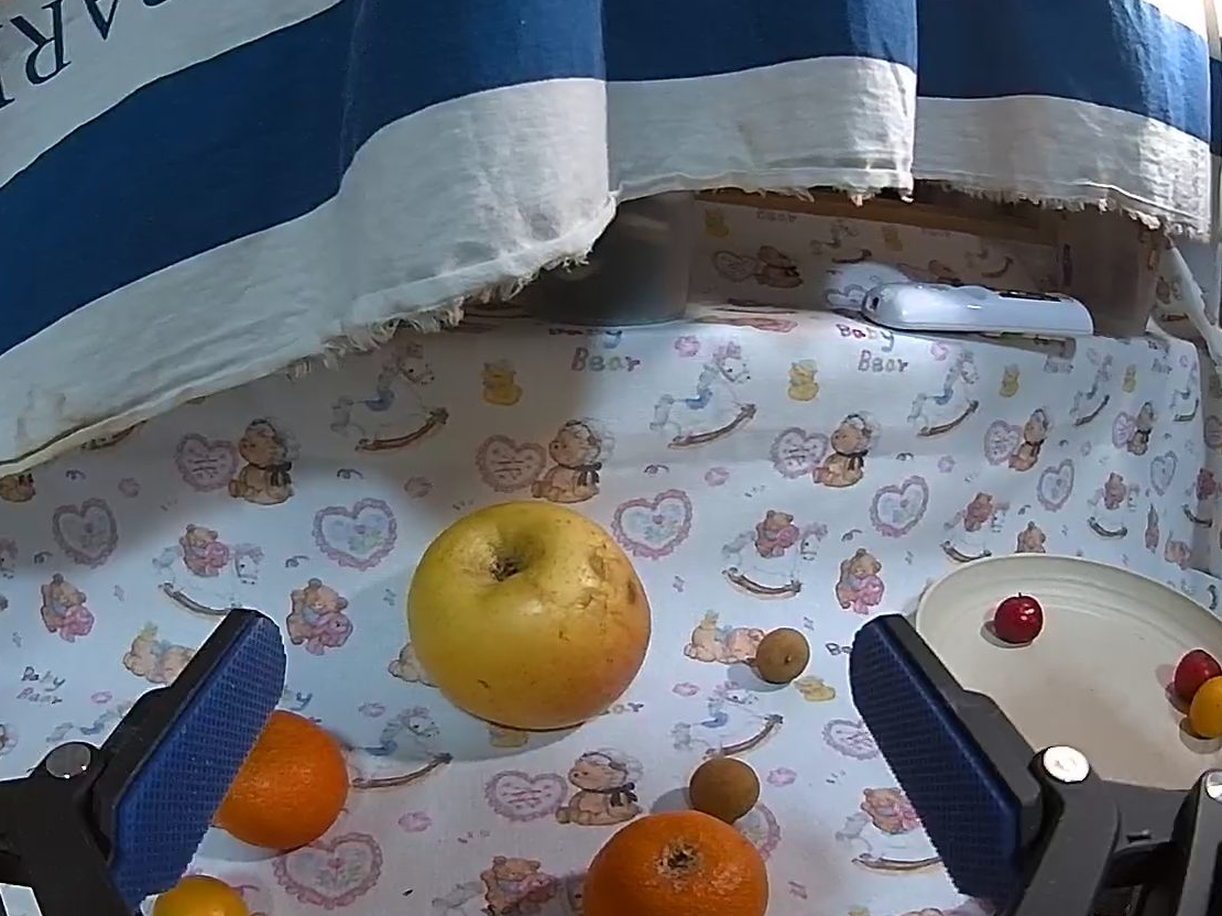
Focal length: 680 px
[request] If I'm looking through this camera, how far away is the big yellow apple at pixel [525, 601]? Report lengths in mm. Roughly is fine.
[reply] 217
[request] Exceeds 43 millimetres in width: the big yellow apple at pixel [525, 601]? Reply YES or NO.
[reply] YES
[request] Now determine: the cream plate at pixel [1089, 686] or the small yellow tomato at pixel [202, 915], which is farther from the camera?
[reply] cream plate
